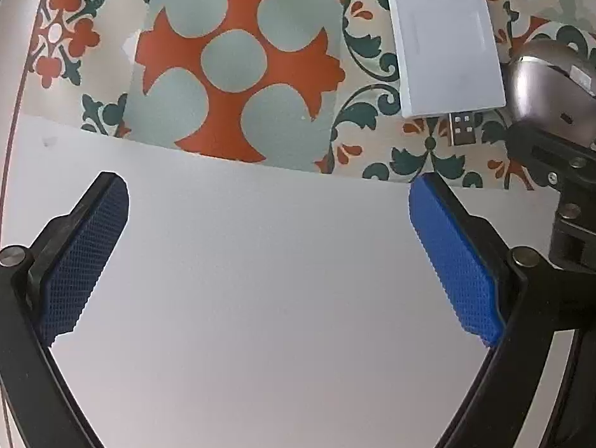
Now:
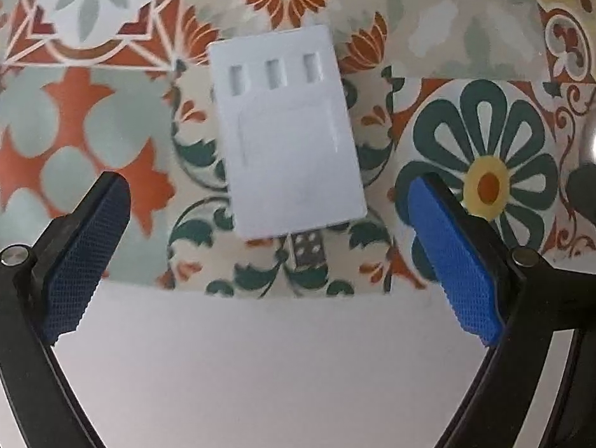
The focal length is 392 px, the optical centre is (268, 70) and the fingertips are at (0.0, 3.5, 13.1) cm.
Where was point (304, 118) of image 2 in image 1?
[461, 21]
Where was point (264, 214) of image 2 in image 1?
[432, 93]
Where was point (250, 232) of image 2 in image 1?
[421, 108]
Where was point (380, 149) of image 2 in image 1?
[504, 63]
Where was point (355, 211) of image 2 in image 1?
[498, 100]
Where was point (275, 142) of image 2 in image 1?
[440, 36]
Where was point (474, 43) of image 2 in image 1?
out of view
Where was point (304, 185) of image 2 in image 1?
[462, 73]
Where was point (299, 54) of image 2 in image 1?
out of view
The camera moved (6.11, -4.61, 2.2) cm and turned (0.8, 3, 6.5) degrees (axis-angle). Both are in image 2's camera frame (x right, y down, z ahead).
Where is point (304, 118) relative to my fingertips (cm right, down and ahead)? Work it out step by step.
In image 1: (461, 21)
Lens distortion: too large to triangulate
Depth: about 14.0 cm
Right of the camera = (x - centre x) * depth / focal length = (304 - 268) * 14.0 / 392 = 1.3 cm
Down from the camera = (y - centre y) * depth / focal length = (118 - 70) * 14.0 / 392 = 1.7 cm
Offset = (right, down, depth) - fingertips = (1.3, 1.7, 14.0) - (0.0, 3.5, 13.1) = (1.3, -1.8, 0.9) cm
Between the fingers? maybe
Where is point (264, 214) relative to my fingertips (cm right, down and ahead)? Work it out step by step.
In image 1: (432, 93)
Lens distortion: too large to triangulate
Depth: about 13.1 cm
Right of the camera: about -0.2 cm
Down from the camera: about 5.0 cm
Offset = (right, down, depth) - fingertips = (-0.2, 5.0, 13.1) - (0.0, 3.5, 13.1) = (-0.2, 1.5, 0.0) cm
Between the fingers? maybe
